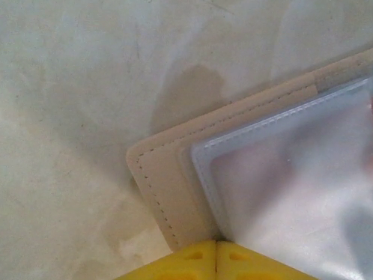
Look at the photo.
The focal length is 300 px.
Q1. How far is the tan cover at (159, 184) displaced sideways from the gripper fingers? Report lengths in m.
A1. left 0.017

